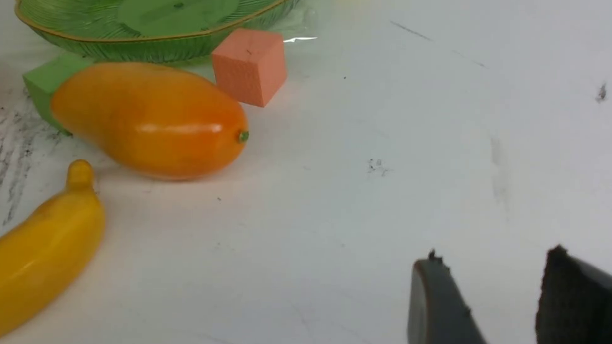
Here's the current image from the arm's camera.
Grasp planning: width of the mango? In cm, please. A rough figure will do. Don't use digits.
Six centimetres

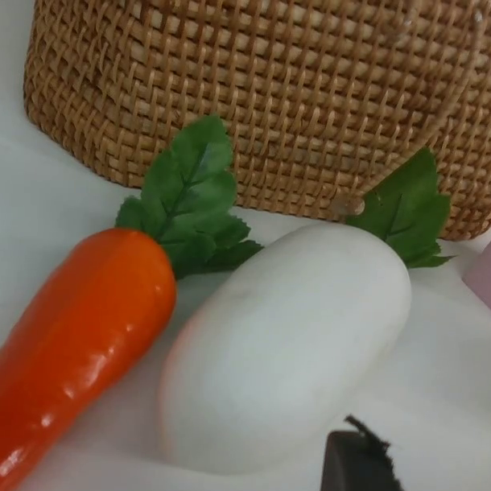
Grasp planning: width of the radish? In cm, please. A rough figure will do. Don't use digits.
Five centimetres

